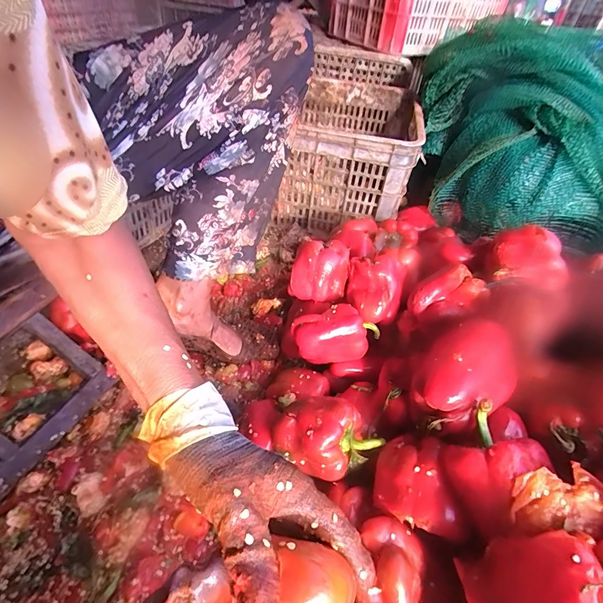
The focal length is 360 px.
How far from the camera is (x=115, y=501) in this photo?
0.40m

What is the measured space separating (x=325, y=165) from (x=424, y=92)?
1.013 ft

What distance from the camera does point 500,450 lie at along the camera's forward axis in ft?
1.09

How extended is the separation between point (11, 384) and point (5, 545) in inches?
8.82

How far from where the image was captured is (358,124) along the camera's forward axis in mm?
1047

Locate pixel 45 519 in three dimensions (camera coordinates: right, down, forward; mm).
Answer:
(-288, 245, 405)

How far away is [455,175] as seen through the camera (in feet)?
2.60

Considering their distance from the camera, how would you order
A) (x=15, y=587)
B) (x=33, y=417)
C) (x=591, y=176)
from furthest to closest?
(x=591, y=176)
(x=33, y=417)
(x=15, y=587)

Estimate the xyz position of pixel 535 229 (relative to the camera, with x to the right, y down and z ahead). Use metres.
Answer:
(0.297, -0.091, 0.458)

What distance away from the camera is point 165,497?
1.351 ft

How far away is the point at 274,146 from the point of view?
45.3cm

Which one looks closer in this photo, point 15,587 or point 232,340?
point 15,587

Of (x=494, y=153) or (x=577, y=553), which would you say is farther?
(x=494, y=153)

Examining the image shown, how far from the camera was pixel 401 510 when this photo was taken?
345mm

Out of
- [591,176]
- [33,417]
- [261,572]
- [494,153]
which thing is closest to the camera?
[261,572]

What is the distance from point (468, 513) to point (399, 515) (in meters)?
0.06

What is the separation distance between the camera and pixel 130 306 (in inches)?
10.75

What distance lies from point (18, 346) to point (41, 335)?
138 millimetres

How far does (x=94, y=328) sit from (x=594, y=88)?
87.9cm

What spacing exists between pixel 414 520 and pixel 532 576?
0.10 m

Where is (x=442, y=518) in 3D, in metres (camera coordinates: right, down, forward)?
(0.130, 0.200, 0.333)

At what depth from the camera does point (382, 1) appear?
3.171ft

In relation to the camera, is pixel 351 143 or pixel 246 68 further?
pixel 351 143
